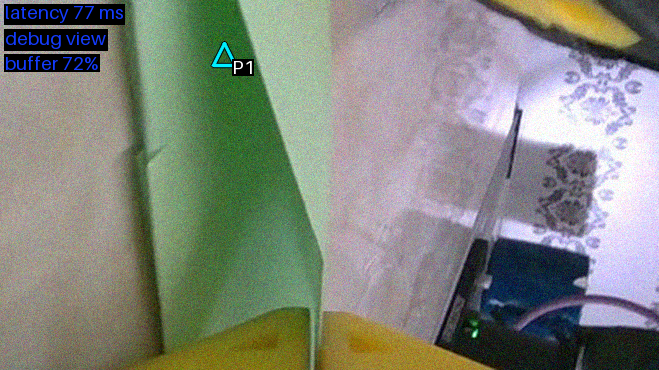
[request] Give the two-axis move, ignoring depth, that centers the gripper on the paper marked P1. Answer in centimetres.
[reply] left 1.1 cm, then up 4.4 cm
